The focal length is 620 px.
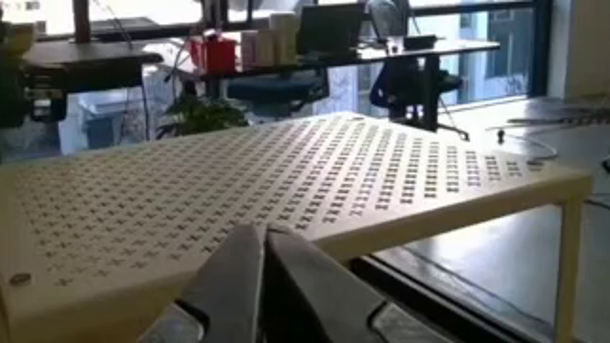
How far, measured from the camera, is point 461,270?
2577 mm

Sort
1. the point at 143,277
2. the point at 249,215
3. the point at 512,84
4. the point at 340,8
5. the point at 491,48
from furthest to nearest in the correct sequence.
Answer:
the point at 512,84
the point at 491,48
the point at 340,8
the point at 249,215
the point at 143,277

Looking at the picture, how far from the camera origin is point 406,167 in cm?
38.8

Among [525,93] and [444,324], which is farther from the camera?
[525,93]

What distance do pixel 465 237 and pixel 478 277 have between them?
385mm

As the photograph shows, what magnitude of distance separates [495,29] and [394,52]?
2.419 m

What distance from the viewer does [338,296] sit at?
79 mm

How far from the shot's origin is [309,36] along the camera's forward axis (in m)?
2.808

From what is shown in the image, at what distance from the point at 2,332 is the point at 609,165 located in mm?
3932

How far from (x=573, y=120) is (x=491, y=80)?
0.708 meters

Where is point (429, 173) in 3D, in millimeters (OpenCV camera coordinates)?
(71, 1, 378)

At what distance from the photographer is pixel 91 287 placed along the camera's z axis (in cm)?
23.4

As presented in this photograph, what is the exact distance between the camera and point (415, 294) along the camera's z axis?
1.792 ft

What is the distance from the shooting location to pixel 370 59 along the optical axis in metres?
2.801

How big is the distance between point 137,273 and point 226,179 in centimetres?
13.3

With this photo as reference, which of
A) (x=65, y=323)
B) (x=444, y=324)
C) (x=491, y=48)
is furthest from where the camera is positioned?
(x=491, y=48)

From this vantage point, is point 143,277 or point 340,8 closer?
point 143,277

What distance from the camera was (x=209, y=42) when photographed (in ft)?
8.093

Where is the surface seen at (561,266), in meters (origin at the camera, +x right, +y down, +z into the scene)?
(0.147, 0.055, 0.389)

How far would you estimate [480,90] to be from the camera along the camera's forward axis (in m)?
5.152

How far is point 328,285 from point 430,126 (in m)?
3.595

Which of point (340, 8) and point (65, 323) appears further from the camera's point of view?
point (340, 8)

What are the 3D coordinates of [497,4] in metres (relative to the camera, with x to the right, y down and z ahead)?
(1.470, -1.304, 5.010)
